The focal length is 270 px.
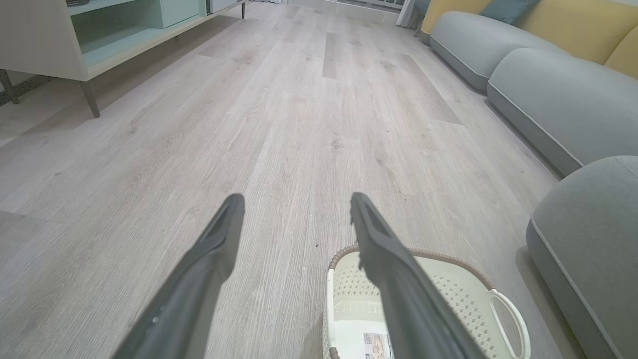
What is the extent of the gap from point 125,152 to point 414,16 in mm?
3846

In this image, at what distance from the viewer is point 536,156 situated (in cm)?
126.4

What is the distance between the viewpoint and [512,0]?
2.277 meters

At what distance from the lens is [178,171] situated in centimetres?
78.7

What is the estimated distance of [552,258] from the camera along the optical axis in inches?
24.73

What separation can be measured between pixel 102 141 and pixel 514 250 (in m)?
1.322

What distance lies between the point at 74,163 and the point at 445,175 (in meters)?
1.233

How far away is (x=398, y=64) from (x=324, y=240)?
1.846 m

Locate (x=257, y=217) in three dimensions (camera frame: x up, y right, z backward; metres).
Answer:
(-0.102, -0.167, -0.712)

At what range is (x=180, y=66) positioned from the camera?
53.96 inches

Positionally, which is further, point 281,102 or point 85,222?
point 281,102

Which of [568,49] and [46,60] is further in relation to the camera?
[568,49]

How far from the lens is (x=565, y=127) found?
1.116m

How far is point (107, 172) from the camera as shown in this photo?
0.736 metres

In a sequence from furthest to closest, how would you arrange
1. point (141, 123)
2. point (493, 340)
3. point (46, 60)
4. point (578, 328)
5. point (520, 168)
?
point (520, 168)
point (141, 123)
point (46, 60)
point (578, 328)
point (493, 340)

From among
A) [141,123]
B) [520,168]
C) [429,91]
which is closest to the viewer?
[141,123]

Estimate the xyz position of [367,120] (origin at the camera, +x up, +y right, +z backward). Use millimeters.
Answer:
(278, 223, -1250)

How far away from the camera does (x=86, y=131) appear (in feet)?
2.804

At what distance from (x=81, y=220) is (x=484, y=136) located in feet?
5.216

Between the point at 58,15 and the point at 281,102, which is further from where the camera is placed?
the point at 281,102

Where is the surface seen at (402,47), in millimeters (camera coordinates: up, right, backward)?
(1271, 794, -2549)

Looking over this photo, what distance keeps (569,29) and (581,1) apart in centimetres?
20.8

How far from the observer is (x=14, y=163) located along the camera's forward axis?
70.3cm
